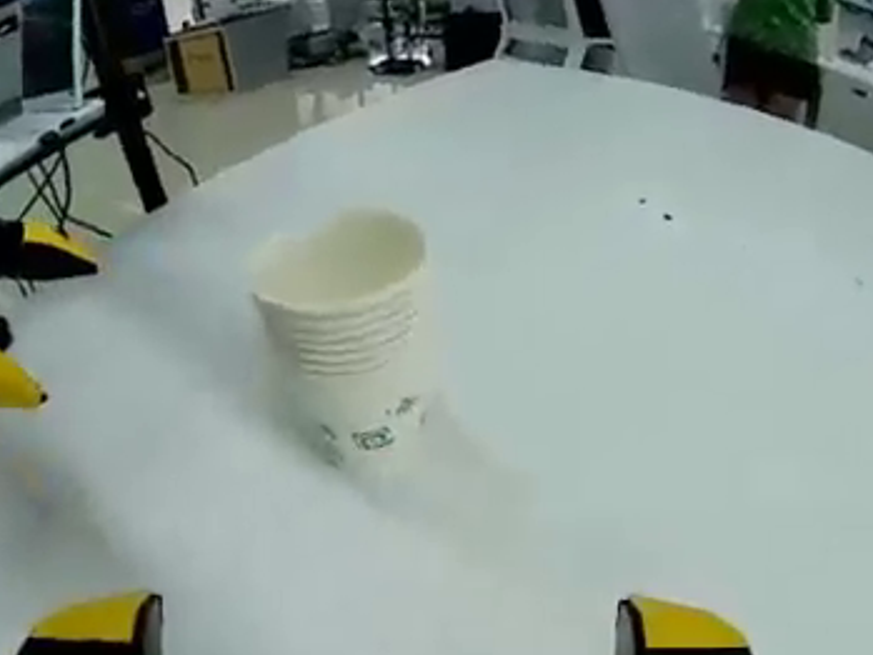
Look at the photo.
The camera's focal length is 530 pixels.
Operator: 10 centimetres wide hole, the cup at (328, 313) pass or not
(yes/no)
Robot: yes
